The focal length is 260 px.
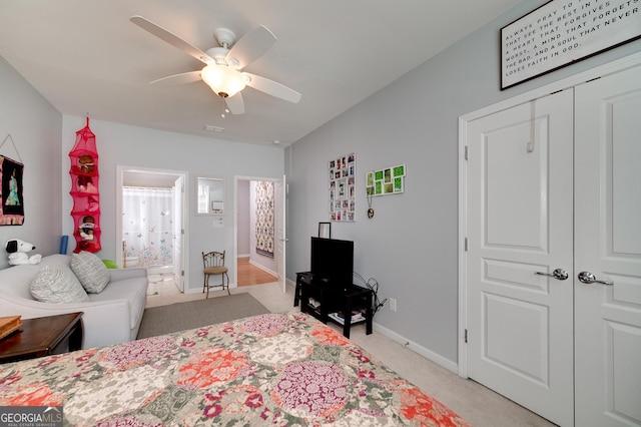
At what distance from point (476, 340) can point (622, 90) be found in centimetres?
180

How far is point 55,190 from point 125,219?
2.70 m

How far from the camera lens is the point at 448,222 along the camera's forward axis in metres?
2.27

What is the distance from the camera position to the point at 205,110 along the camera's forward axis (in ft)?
11.5

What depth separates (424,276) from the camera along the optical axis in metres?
2.46

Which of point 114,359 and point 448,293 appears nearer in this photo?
point 114,359

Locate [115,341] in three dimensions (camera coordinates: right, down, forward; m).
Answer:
(-1.61, 1.00, 2.07)

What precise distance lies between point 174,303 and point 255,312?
4.40ft

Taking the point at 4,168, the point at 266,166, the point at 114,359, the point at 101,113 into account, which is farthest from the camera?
the point at 266,166

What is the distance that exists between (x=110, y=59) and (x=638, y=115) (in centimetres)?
378

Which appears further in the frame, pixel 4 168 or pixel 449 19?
pixel 4 168

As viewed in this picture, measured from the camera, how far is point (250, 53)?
70.4 inches

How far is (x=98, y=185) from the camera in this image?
383cm

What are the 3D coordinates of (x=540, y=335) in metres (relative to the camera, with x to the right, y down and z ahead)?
(1.43, 0.79, 1.71)

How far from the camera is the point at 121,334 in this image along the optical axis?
2.09 m

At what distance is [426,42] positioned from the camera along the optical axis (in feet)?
7.19

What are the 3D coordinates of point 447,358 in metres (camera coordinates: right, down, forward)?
(1.08, 1.24, 2.25)

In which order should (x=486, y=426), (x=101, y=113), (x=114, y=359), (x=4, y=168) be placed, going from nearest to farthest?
1. (x=114, y=359)
2. (x=486, y=426)
3. (x=4, y=168)
4. (x=101, y=113)

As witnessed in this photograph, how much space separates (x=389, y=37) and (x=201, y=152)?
363 cm

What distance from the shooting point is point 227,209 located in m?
4.80

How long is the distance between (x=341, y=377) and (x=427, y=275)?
1.68m

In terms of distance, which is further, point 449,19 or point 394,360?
point 394,360

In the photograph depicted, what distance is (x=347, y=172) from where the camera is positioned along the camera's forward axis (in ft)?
11.5
